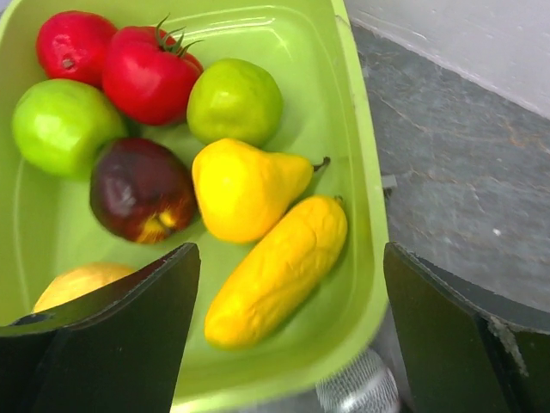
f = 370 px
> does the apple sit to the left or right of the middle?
left
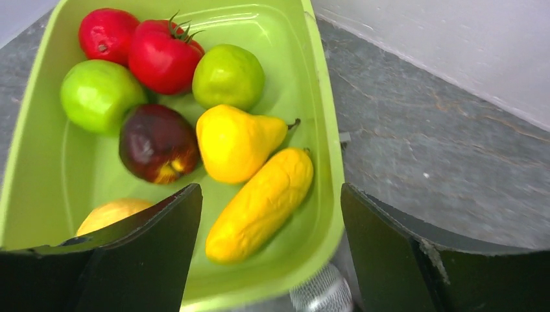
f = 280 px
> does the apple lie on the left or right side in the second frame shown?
left
